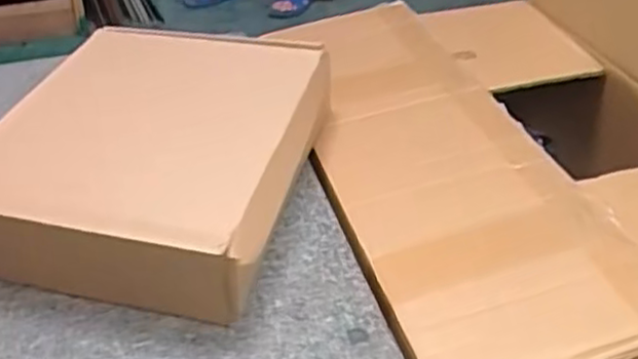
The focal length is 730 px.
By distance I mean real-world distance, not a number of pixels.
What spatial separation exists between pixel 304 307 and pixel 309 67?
0.865 ft

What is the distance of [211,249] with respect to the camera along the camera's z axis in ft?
1.707

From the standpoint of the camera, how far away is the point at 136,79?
2.428 ft

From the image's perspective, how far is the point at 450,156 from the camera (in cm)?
72.4

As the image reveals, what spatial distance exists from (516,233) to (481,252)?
37 millimetres

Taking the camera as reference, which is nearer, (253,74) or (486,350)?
(486,350)

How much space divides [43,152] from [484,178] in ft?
1.364

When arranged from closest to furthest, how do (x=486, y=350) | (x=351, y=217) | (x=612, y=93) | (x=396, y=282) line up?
(x=486, y=350) < (x=396, y=282) < (x=351, y=217) < (x=612, y=93)

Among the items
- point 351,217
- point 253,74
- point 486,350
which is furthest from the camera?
point 253,74

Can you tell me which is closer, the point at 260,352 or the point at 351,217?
the point at 260,352

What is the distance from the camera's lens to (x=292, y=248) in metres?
0.638

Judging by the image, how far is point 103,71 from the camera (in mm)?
733

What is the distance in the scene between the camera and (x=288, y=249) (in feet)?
2.089

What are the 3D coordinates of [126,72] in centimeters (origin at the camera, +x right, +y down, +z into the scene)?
(-19.7, -11.0, 73.9)

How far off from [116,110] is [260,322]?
0.284 m

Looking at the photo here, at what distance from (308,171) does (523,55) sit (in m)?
0.368

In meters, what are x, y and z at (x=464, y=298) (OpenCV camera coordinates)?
(0.112, 0.092, 0.583)

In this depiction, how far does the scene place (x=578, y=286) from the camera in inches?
22.61

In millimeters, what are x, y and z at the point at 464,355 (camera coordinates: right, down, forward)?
(103, 125, 540)

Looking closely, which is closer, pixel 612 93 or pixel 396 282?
pixel 396 282

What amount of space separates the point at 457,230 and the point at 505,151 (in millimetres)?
117

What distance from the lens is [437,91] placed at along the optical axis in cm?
81.1

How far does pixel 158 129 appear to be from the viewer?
0.733 meters
